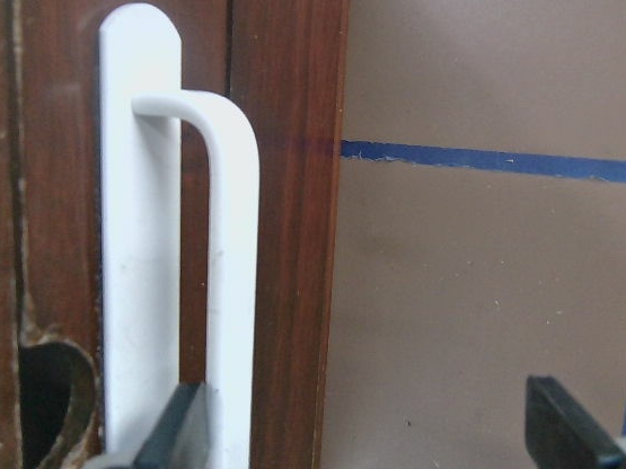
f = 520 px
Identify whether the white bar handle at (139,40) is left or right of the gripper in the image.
left
